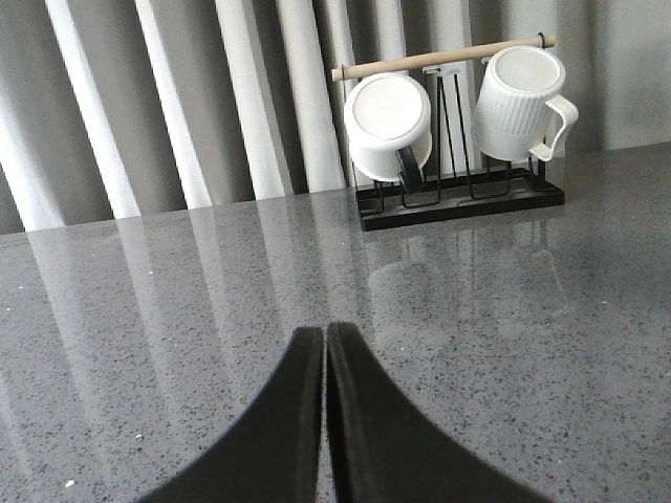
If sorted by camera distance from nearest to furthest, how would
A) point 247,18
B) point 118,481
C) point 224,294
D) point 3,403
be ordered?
point 118,481 < point 3,403 < point 224,294 < point 247,18

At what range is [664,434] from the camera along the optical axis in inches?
9.78

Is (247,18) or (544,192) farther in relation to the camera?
(247,18)

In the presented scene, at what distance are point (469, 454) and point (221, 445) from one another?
0.107 feet

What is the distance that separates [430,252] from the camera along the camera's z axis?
1.648 feet

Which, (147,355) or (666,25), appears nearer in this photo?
(147,355)

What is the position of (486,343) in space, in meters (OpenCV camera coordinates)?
(0.100, 0.076, 0.341)

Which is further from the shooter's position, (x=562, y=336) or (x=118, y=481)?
(x=562, y=336)

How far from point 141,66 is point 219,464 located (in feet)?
2.599

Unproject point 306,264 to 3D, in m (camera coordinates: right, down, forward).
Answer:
(-0.029, 0.036, 0.516)

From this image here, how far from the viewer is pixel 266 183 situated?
78.8 cm

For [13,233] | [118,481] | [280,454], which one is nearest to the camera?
[280,454]

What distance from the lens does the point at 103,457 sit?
29.1 centimetres

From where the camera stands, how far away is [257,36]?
2.367 feet

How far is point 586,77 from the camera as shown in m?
0.766

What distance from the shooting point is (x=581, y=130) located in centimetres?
79.0

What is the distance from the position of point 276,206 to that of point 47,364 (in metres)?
0.388

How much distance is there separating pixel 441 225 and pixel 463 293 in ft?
0.548

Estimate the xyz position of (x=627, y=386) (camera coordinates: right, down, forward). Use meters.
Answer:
(0.160, 0.086, 0.284)

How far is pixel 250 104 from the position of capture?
0.745 meters

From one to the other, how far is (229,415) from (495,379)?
0.159 metres

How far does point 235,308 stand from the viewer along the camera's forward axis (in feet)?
1.457

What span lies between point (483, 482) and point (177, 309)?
0.429 m
